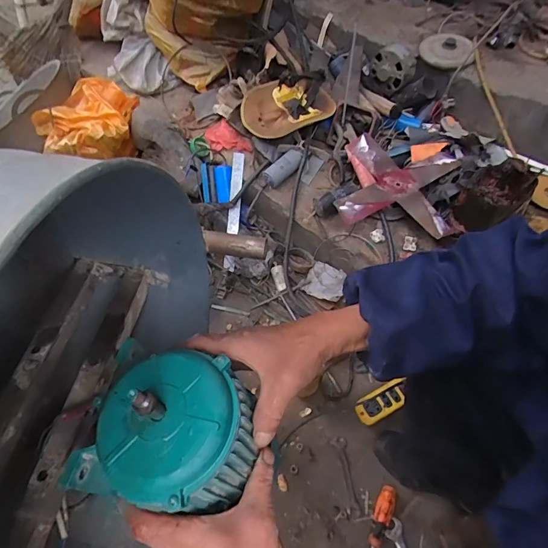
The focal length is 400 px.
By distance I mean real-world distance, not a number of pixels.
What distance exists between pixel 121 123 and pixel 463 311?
42.28 inches

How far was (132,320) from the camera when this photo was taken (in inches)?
18.00

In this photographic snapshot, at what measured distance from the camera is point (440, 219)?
0.91 m

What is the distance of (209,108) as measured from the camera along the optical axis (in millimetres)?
1245

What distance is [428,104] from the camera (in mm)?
1099

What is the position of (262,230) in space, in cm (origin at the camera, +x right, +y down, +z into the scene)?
(-3.4, -12.5, 117.2)

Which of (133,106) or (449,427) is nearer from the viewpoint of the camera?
(449,427)

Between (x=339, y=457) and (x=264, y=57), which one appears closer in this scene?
(x=339, y=457)

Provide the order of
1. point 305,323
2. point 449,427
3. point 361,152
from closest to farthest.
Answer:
point 305,323 → point 449,427 → point 361,152

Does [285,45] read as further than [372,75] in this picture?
Yes

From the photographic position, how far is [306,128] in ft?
3.55

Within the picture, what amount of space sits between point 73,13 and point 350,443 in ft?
5.74

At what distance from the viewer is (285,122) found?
1.09m

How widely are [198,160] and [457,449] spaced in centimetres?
96.5

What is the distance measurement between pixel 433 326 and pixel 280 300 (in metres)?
0.69

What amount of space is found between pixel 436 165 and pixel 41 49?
147.1cm

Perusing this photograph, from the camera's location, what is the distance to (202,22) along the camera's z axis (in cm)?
120.8

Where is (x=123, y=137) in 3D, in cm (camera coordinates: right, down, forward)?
(-42.4, -38.5, 113.7)

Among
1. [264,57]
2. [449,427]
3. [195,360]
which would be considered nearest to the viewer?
[195,360]

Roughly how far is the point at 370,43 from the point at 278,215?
1.998 ft

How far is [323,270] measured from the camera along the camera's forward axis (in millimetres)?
1045

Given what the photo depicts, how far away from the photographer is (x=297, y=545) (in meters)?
0.77

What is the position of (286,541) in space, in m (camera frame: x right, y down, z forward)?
(0.024, 0.516, 0.780)
